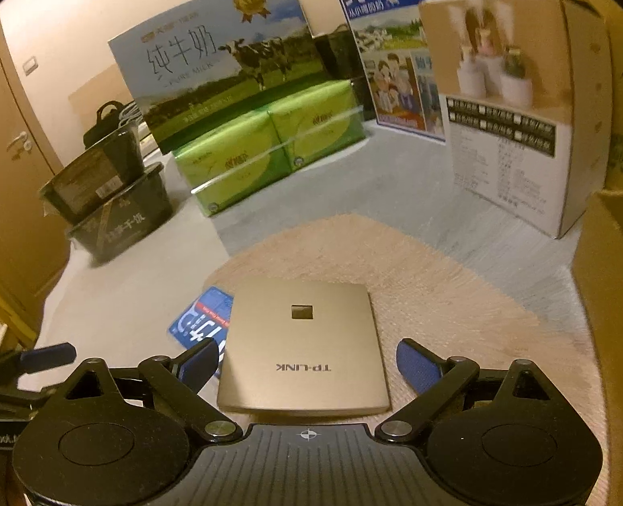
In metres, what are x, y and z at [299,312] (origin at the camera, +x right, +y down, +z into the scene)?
(-0.007, 0.035, 0.176)

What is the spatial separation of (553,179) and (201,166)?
35.7 centimetres

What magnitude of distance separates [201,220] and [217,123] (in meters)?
0.140

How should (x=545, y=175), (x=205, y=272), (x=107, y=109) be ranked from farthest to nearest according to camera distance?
1. (x=107, y=109)
2. (x=205, y=272)
3. (x=545, y=175)

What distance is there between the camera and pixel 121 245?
1.339 ft

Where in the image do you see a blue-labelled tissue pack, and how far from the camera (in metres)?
[204,323], 0.183 metres

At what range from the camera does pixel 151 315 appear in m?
0.261

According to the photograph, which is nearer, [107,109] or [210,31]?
[210,31]

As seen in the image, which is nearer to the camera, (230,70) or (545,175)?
(545,175)

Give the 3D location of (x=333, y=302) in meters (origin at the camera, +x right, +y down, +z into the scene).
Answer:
(0.014, 0.030, 0.184)

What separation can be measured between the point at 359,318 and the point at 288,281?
0.051 metres

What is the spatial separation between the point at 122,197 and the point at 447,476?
1.528 feet

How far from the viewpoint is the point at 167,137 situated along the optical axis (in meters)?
0.362

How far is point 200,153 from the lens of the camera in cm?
33.2

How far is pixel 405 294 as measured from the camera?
0.191m

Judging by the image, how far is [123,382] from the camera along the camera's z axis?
74mm

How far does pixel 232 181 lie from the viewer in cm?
36.6

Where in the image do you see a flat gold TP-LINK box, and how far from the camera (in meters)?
(303, 345), 0.157 meters

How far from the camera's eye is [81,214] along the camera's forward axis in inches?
14.35
